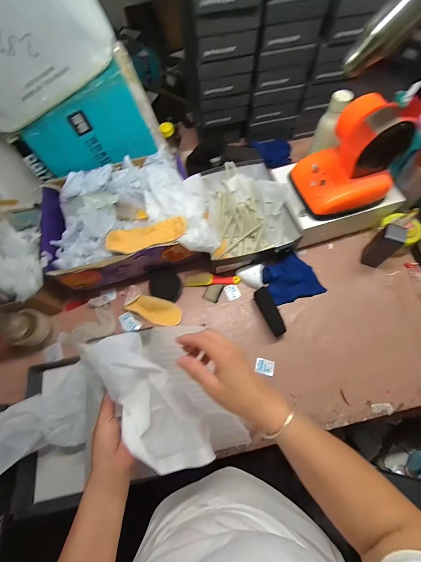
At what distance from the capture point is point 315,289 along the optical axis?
0.681 metres

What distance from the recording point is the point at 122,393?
1.133 feet

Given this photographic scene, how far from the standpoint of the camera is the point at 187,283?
69.9cm

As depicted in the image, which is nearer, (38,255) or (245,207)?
(38,255)

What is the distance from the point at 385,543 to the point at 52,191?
95.0cm

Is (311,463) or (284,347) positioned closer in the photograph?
(311,463)

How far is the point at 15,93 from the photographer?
571 mm

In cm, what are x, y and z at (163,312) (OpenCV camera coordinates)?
(-13.1, 8.8, 67.9)

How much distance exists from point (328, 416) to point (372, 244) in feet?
1.489

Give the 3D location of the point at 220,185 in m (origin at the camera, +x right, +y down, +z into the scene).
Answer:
(0.030, -0.296, 0.758)

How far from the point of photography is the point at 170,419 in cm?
35.4

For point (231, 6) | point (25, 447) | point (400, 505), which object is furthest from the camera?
point (231, 6)

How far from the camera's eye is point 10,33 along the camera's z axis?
19.53 inches

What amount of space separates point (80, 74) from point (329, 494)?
888 millimetres

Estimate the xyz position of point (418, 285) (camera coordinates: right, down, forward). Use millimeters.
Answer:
(572, 11, 672)

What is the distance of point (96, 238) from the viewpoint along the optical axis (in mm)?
632

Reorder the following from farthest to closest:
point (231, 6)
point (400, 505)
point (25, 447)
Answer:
point (231, 6), point (25, 447), point (400, 505)

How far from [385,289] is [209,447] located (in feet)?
2.073

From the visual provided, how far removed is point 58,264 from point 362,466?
692 millimetres

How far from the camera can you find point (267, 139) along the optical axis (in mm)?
919

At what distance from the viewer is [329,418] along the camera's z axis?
0.564m

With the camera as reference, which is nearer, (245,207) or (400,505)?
(400,505)

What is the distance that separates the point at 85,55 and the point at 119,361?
66.1 centimetres
